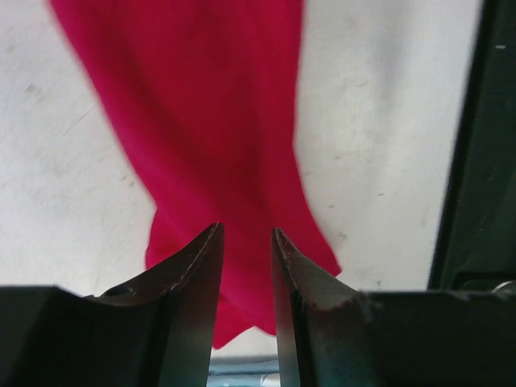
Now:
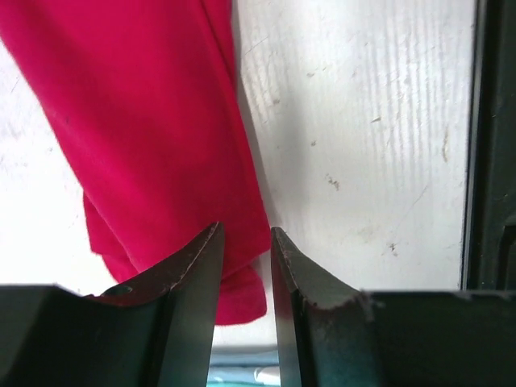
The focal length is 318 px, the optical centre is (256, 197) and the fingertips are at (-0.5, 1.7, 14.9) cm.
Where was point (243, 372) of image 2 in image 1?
[250, 378]
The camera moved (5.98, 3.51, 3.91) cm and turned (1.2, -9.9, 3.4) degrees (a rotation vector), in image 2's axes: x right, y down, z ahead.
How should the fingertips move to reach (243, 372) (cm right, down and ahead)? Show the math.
Same point in image 1: (250, 378)
Lens distortion: small
Corrected for the turn = (250, 378) rotated by (-1.2, 9.9, -3.4) degrees = (317, 388)
Shift in x = 317 - 243 = 74 px
Pixels from centre = 317 - 256 = 61 px
Depth = (focal length · move right - pixels from centre · move ahead) / shift = (318 · 5.98 - 61 · 3.91) / 74 = (1901.64 - 238.51) / 74 = 1663.13 / 74 = 22.5 cm
Right of the camera = (x - centre x) · depth / focal length = (243 - 256) · 22.5 / 318 = -0.9 cm
Down from the camera = (y - centre y) · depth / focal length = (372 - 197) · 22.5 / 318 = 12.4 cm
Offset = (right, down, depth) - fingertips = (-0.9, 12.4, 22.5) - (-0.5, 1.7, 14.9) = (-0.4, 10.7, 7.6) cm
Between the fingers? no
